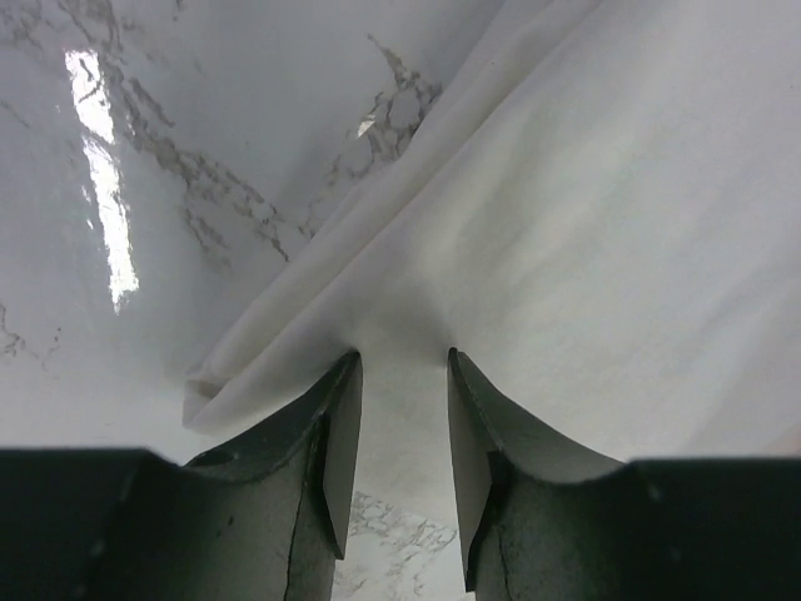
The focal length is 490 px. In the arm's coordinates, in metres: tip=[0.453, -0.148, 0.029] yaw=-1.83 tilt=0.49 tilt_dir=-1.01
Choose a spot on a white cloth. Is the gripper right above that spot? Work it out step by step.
White cloth: at (585, 222)
Spot straight below the gripper: (397, 354)
Offset right in the picture: about 0.058 m
Offset up in the picture: about 0.037 m
Picture right, in the arm's axes = (cos(yaw), sin(yaw)) = (cos(-1.83), sin(-1.83)) = (-0.256, -0.967)
Picture up, in the arm's axes = (-sin(yaw), cos(yaw)) = (0.967, -0.256)
Move = offset right * picture right + offset up * picture up = 0.058 * (-0.256, -0.967) + 0.037 * (0.967, -0.256) = (0.021, -0.066) m
Target = tip + move = (0.453, -0.148) + (0.021, -0.066) = (0.474, -0.214) m
Distance to move = sqrt(0.021^2 + (-0.066)^2) = 0.069 m
Lined up (within 0.02 m)? 0.069 >= 0.02, so no
